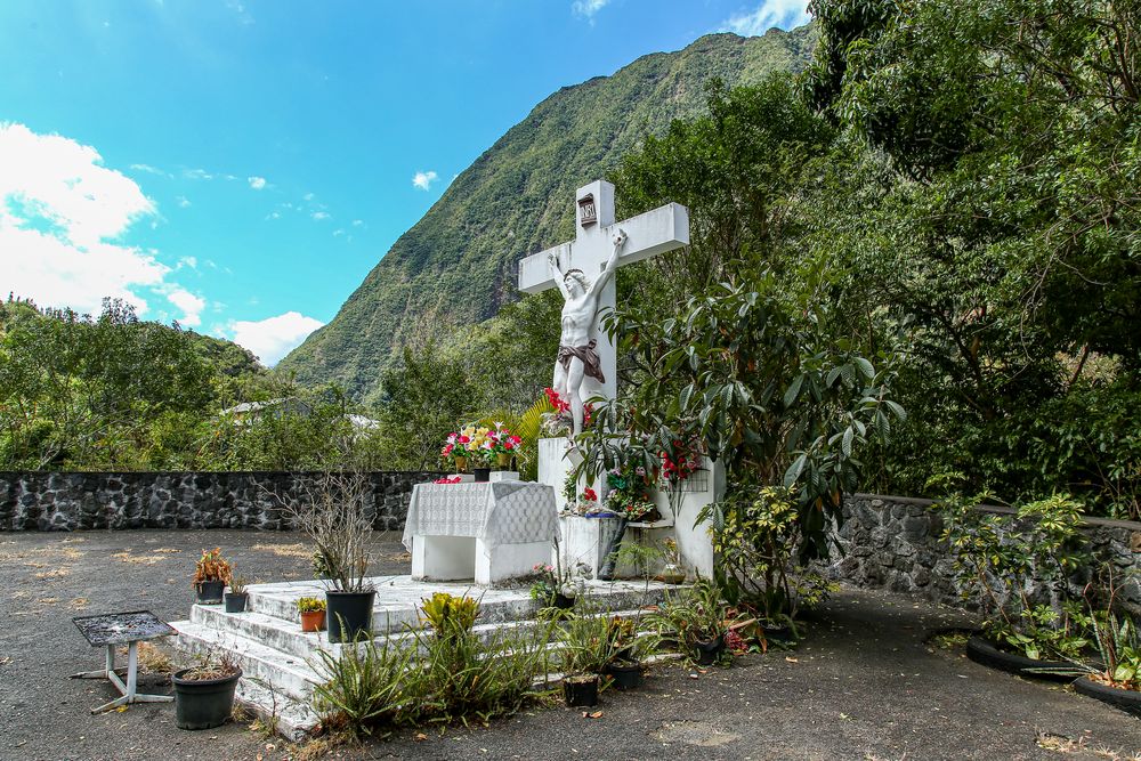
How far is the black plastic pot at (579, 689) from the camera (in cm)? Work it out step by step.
Endpoints: (563, 689), (599, 689)
Physical size ≈ 19.7 cm
Apparent size = 599 - 563 = 36 px
Focal length ≈ 730 px
Depth = focal length × physical size / apparent size = 730 × 19.7 / 36 = 399.5 cm
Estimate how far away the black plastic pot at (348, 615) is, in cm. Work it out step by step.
Endpoints: (351, 591), (351, 642)
Physical size ≈ 29.6 cm
Apparent size = 642 - 591 = 51 px
Depth = focal length × physical size / apparent size = 730 × 29.6 / 51 = 423.7 cm
